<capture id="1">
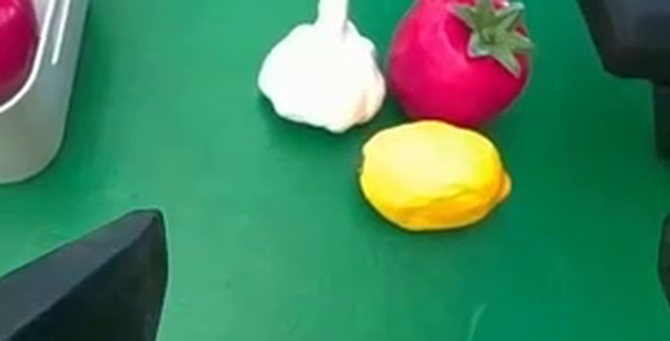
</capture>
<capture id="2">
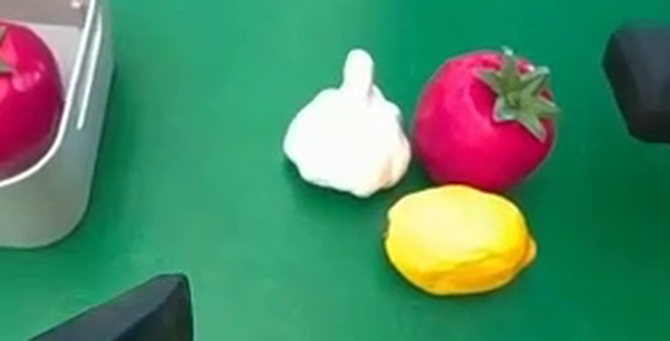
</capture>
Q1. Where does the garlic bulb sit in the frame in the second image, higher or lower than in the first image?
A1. lower

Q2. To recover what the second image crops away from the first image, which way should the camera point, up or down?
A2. down

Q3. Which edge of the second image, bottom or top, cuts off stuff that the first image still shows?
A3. bottom

